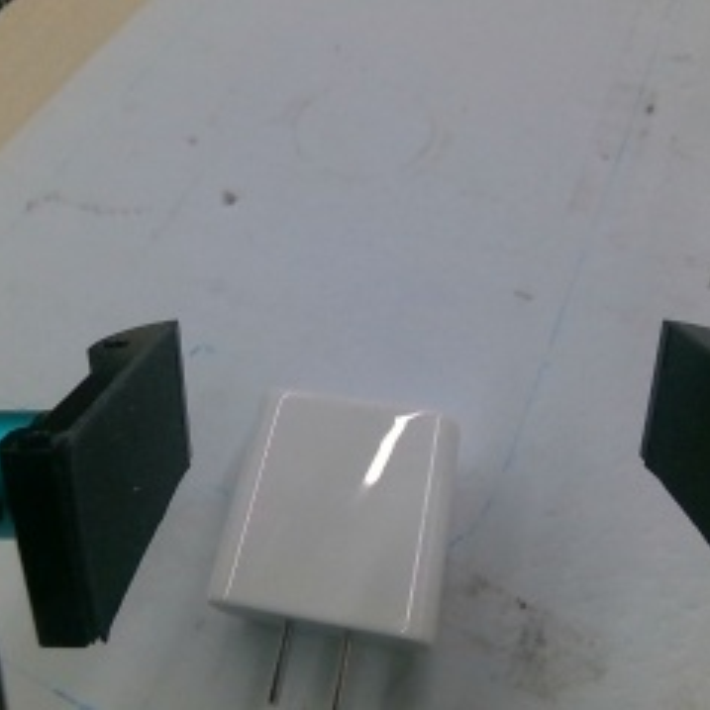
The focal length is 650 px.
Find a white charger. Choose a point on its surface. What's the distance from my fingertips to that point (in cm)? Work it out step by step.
Where the fingertips would meet: at (414, 396), depth ≈ 11.4 cm
White charger: at (331, 559), depth ≈ 13.2 cm
Forward = object depth - fingertip depth = 13.2 - 11.4 = 1.8 cm
Right of the fingertips ≈ -1.5 cm
Down from the fingertips ≈ 3.5 cm
Total distance = sqrt(forward^2 + right^2 + down^2) = sqrt(1.8^2 + (-1.5)^2 + 3.5^2) = 4.2 cm
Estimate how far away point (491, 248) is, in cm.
20.1
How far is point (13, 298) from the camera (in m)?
0.20
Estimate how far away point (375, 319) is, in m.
0.19
